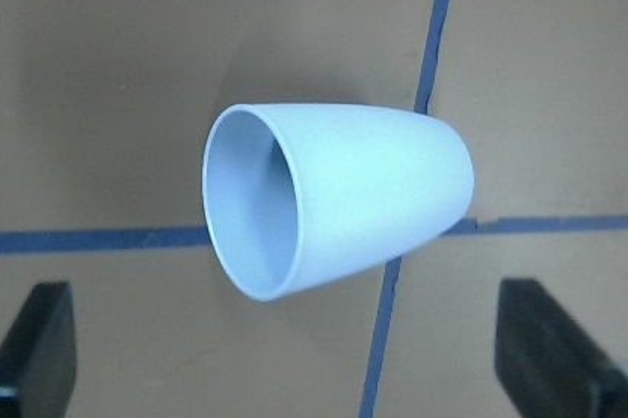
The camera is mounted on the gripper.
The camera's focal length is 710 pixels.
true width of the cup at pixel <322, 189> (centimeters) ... 7
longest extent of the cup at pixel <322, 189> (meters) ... 0.12
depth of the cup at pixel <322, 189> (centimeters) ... 26
